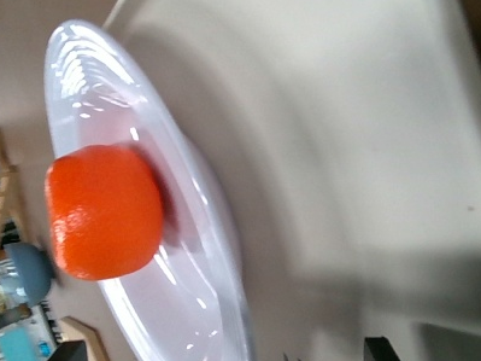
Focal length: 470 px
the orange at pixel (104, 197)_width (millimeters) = 58
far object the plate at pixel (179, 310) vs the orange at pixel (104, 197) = plate
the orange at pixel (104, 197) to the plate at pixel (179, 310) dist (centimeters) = 9.6
